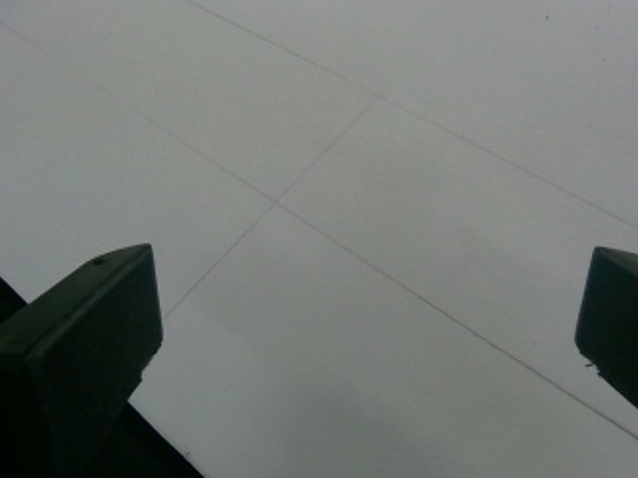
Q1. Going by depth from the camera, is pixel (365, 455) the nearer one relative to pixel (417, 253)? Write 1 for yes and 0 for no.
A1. 1

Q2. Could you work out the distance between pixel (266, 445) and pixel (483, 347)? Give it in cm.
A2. 10cm.

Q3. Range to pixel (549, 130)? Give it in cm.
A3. 24cm.

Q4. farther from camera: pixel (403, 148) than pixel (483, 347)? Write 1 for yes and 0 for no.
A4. 1

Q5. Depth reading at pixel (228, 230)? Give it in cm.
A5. 22cm.

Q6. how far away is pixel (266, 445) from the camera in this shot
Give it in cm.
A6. 17cm.

